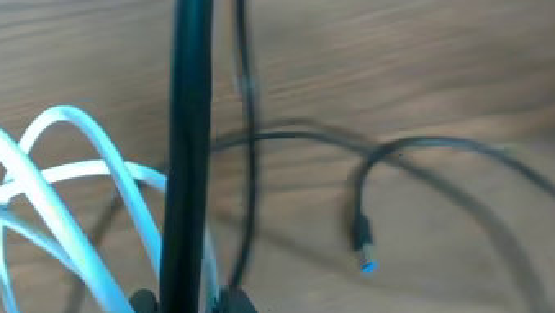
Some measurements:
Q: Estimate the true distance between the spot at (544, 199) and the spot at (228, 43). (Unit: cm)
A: 23.5 centimeters
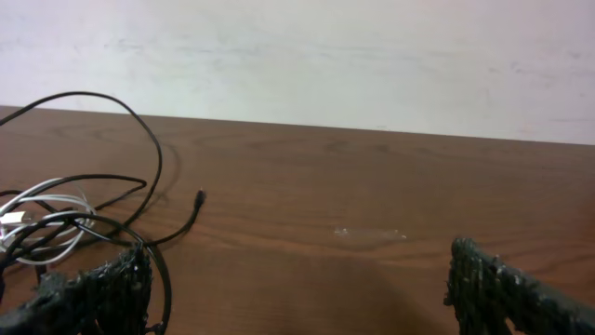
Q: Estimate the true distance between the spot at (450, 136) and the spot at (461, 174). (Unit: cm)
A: 14.5 centimeters
